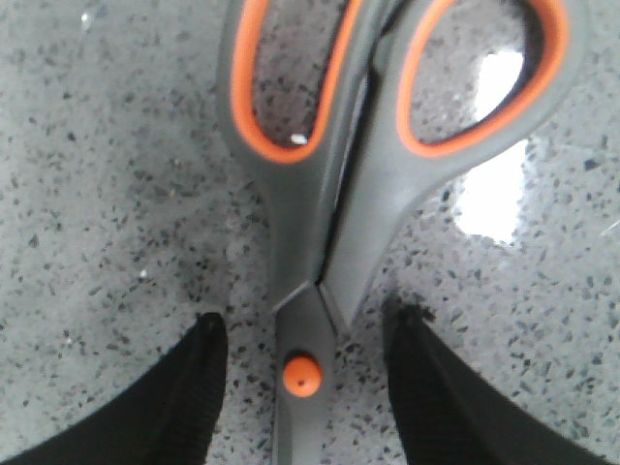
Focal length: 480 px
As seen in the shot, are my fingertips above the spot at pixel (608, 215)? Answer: No
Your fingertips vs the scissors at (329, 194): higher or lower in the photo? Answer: Lower
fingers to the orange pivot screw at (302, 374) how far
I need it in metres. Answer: 0.012m
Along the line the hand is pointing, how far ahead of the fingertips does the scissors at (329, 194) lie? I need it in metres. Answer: 0.014m
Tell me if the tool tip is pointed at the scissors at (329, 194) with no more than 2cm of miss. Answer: No
